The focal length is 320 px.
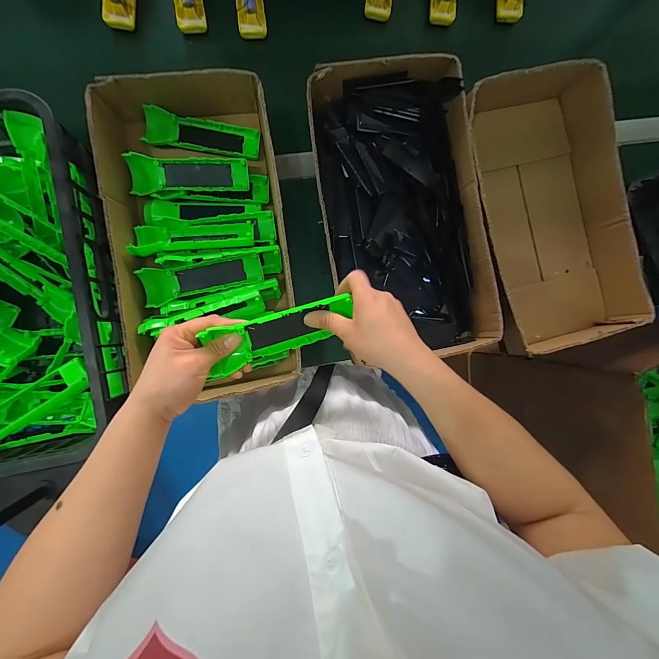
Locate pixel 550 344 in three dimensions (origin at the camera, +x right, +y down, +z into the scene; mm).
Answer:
(346, 24, 501)

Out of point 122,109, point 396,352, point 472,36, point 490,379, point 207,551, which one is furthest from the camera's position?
point 490,379

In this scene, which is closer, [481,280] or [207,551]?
[207,551]

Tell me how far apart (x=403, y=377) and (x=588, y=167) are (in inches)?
21.47

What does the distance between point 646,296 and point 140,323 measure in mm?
748

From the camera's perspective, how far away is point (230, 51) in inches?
20.75

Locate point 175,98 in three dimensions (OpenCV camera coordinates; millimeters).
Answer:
(-213, -320, 443)

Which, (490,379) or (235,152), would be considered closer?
(235,152)

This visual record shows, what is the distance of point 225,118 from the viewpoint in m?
0.47

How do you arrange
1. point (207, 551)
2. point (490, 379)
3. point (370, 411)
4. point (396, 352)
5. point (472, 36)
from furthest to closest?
1. point (490, 379)
2. point (472, 36)
3. point (370, 411)
4. point (396, 352)
5. point (207, 551)

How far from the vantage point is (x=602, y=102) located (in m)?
0.51

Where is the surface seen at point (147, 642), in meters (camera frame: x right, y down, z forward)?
(-0.090, 0.154, 0.157)

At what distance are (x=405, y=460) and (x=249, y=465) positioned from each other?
0.423ft

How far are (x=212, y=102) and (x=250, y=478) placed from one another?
49.9 cm

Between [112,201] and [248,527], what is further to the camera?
[112,201]

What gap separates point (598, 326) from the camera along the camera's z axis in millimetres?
542

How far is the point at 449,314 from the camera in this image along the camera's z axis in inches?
19.79

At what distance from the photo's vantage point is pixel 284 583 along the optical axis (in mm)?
181

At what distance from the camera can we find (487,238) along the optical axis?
1.560 feet

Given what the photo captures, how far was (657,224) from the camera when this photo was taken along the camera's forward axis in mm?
566

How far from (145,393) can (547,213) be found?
0.66 metres

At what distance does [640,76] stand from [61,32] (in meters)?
1.34

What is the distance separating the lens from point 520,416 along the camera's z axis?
2.672 ft
